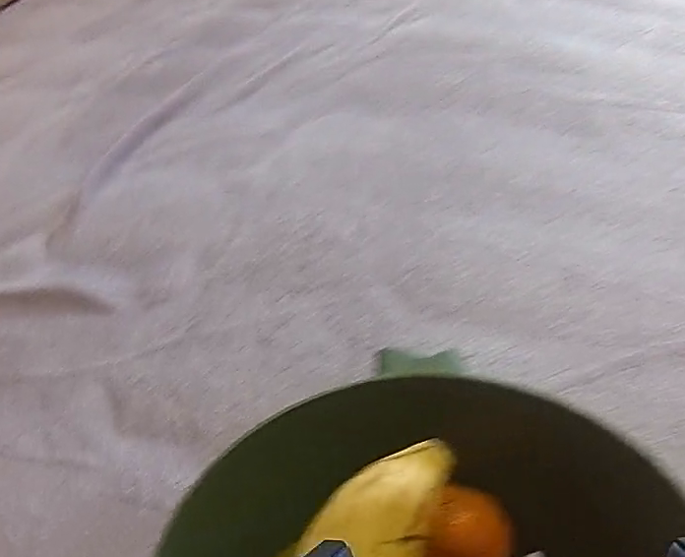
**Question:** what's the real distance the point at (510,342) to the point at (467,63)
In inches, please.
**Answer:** Approx. 14.4 in.

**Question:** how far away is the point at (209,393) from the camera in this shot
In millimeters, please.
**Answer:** Approx. 375 mm.

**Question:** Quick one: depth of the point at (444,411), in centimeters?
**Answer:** Approx. 27.5 cm.

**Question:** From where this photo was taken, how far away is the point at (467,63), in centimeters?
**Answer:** Approx. 66.5 cm.

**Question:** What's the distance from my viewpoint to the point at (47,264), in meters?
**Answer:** Approx. 0.473 m.

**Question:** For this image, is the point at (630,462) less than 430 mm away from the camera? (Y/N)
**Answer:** Y.

